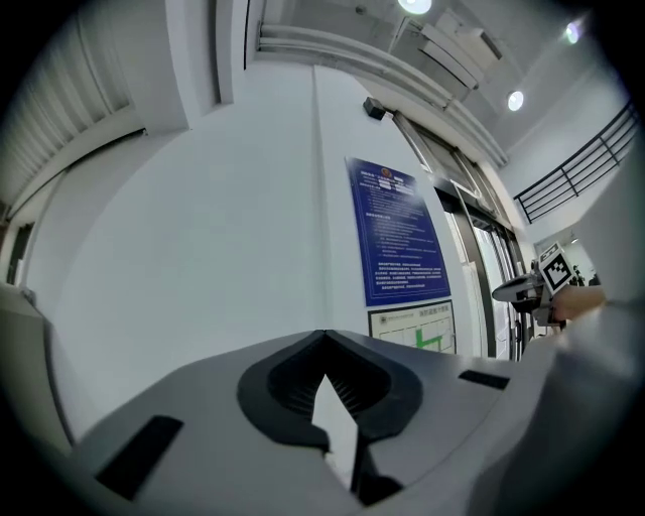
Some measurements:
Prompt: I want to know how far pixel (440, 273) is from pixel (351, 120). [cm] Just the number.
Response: 75

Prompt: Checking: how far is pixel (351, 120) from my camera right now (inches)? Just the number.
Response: 23

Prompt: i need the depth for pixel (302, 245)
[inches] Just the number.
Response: 12

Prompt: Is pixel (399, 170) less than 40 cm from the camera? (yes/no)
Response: No

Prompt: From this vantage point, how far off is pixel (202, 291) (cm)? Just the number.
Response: 24

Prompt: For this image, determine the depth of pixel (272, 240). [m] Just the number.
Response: 0.30

